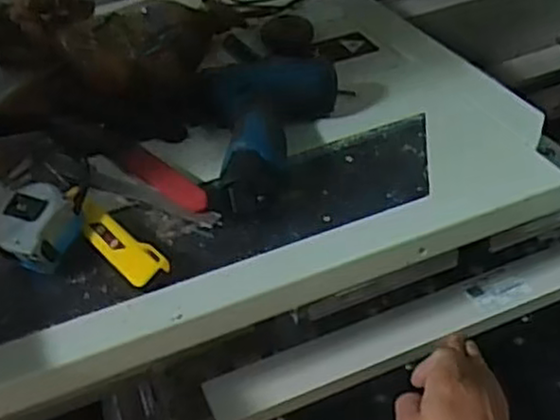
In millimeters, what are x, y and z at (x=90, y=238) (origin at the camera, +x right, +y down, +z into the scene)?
(-155, 24, 587)

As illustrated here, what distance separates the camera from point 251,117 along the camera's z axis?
65.9 cm

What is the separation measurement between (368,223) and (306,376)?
142mm

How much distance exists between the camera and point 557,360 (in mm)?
633

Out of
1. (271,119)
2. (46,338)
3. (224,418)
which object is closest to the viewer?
(46,338)

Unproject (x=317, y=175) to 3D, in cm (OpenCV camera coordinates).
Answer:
(3.4, -3.1, 65.3)

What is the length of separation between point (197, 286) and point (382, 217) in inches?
6.63

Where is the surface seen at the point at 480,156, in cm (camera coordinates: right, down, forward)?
(18.0, -4.8, 64.8)

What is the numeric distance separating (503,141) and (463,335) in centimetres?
18.1

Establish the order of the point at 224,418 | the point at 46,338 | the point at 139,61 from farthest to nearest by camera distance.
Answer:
1. the point at 139,61
2. the point at 224,418
3. the point at 46,338

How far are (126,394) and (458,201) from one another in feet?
3.163

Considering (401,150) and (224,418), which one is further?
(401,150)

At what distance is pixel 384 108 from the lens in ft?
2.400

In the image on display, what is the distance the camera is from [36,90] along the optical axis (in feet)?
2.507

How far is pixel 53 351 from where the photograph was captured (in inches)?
20.14

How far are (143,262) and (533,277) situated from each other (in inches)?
14.83

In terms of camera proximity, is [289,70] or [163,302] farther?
[289,70]

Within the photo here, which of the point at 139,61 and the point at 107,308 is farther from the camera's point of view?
the point at 139,61

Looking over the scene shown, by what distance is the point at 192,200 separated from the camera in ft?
2.024

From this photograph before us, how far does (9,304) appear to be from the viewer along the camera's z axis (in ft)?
1.853

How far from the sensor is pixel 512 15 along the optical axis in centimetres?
133.1

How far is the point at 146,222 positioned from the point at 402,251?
21.7 centimetres

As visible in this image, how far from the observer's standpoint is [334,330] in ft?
2.174
